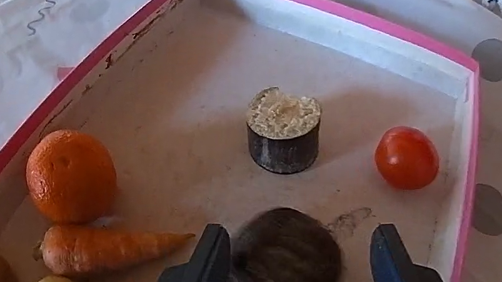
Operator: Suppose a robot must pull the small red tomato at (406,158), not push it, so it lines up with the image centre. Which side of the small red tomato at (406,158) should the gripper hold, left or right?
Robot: Left.
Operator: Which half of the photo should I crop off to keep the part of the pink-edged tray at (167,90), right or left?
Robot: Right.
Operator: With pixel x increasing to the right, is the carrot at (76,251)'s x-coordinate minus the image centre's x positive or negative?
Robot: Negative.
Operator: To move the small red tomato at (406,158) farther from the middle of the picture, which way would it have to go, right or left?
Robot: Right.
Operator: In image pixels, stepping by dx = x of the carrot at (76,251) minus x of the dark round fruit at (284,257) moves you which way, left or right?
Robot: Left.
